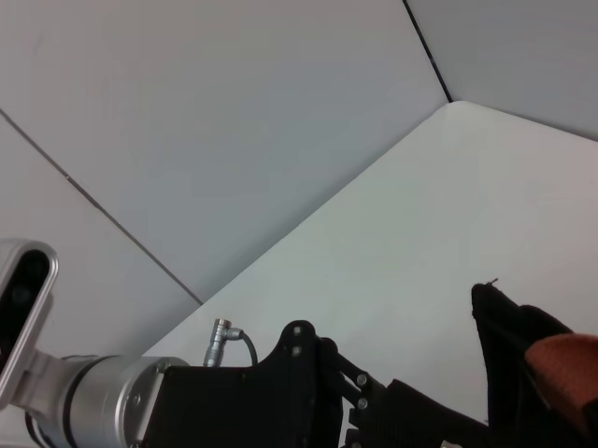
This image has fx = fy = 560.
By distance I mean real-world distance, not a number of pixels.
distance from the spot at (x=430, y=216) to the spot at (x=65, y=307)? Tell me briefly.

Straight line: 42.0 centimetres.

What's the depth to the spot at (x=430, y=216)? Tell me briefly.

Roughly 57.8 centimetres from the viewpoint.

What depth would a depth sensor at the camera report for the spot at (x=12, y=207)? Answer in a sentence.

It's about 58.3 centimetres away.

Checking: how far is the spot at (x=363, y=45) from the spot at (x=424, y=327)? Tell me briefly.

About 34.8 centimetres, straight-line.

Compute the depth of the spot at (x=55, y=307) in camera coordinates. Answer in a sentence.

It's 64.5 centimetres away.

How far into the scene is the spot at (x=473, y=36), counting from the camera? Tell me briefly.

59.8 centimetres from the camera.

